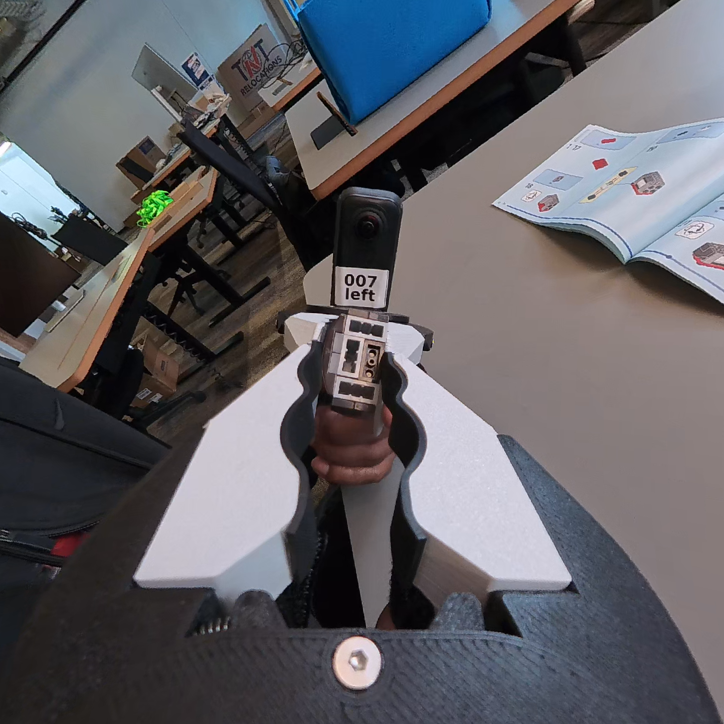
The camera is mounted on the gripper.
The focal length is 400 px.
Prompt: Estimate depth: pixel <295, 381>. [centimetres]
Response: 11.1 centimetres

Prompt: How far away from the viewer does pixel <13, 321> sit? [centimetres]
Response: 184.8 centimetres

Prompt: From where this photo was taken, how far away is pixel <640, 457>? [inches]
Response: 9.1 inches

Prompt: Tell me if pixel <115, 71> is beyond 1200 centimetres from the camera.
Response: nope

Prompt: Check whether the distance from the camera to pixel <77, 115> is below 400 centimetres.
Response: nope

